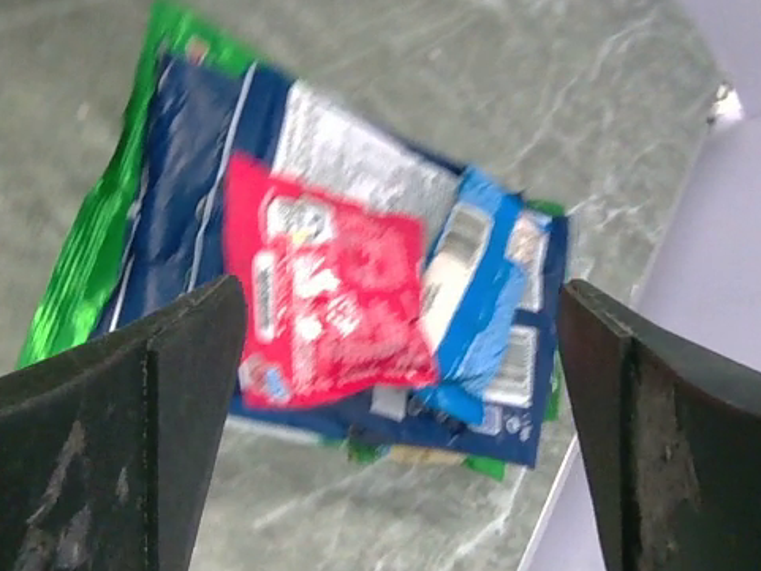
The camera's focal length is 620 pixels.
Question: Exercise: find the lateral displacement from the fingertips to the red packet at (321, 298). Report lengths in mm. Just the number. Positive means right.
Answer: -34

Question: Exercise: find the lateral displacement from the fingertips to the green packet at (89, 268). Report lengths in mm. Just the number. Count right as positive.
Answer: -139

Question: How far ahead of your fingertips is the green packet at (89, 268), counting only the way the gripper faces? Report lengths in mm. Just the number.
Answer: 66

